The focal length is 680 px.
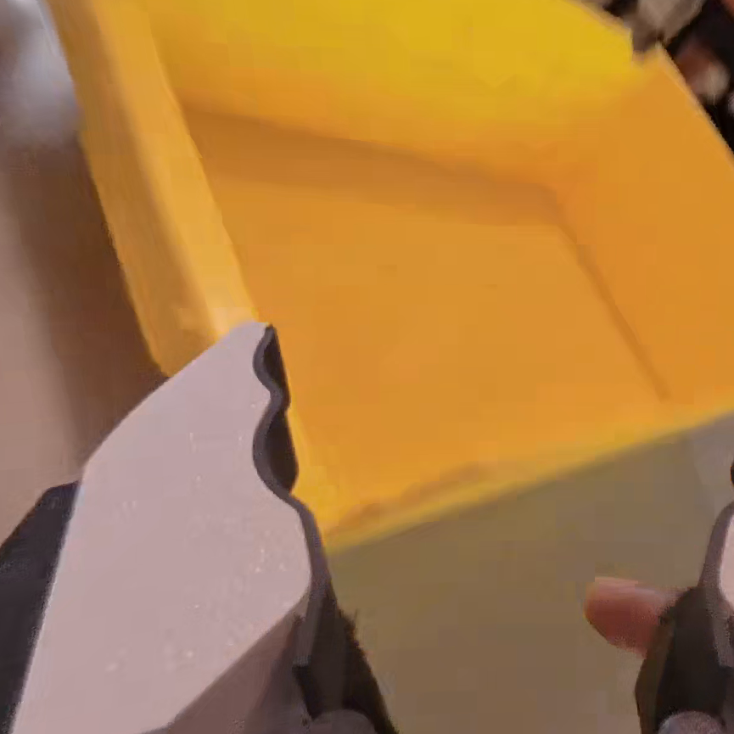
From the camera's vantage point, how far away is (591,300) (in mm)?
381

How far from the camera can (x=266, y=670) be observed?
7.1 cm

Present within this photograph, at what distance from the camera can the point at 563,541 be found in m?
0.27

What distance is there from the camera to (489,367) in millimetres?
303

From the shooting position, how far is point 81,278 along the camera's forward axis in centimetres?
22.8
